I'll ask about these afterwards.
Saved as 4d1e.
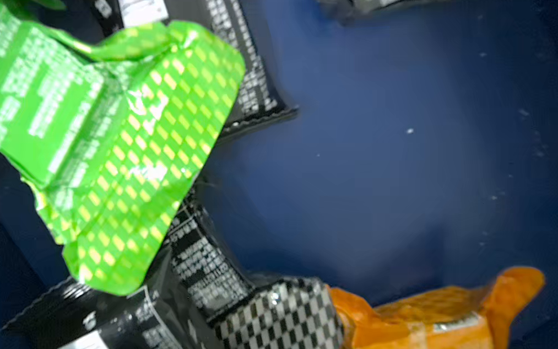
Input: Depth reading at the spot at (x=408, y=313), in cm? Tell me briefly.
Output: Roughly 13cm from the viewpoint.
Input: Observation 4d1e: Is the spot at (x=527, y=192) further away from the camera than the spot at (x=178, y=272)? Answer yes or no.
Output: yes
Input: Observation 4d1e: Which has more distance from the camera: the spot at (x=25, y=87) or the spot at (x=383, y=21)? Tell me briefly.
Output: I'd go with the spot at (x=383, y=21).
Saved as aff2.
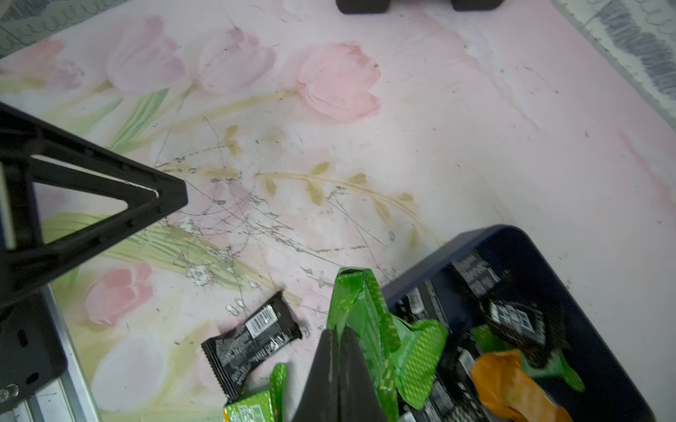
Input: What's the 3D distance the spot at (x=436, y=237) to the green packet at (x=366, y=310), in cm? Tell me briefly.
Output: Around 18cm, point to point.
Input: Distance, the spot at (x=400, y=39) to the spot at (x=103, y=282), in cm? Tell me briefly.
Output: About 44cm apart.
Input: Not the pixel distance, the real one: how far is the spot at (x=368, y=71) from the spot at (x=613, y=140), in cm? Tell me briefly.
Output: I get 32cm.
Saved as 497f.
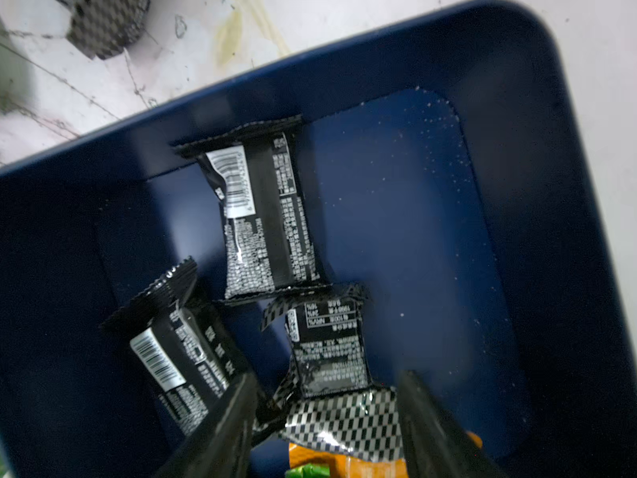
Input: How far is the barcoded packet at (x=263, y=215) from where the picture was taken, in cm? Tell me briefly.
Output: Roughly 11cm from the viewpoint.
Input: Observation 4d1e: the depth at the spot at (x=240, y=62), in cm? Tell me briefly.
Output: Estimated at 10cm.
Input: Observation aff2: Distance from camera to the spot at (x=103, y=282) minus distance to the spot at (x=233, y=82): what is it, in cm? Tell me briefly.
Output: Roughly -6cm.
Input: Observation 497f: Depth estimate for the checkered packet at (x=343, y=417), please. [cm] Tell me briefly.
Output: The checkered packet at (x=343, y=417) sits about 12cm away.
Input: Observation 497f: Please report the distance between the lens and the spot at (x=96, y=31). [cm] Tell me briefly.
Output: Estimated at 11cm.
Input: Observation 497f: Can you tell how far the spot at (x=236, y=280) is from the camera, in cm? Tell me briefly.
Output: About 12cm from the camera.
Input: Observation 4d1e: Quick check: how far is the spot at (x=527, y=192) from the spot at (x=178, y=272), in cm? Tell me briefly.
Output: Best guess: 12cm.
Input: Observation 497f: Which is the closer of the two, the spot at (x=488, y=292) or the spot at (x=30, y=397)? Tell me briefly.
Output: The spot at (x=30, y=397), I think.
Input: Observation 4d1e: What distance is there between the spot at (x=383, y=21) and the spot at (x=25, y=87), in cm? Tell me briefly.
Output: The distance is about 11cm.
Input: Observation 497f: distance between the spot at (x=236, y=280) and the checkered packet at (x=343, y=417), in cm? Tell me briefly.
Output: I'd say 7cm.
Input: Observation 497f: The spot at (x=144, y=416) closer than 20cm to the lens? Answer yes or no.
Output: yes
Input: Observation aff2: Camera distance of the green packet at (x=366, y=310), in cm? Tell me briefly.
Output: It's 11cm away.
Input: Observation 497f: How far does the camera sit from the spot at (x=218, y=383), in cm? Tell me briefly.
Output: 11cm from the camera.
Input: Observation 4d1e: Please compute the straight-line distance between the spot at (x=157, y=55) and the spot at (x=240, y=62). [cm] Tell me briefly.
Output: Roughly 2cm.
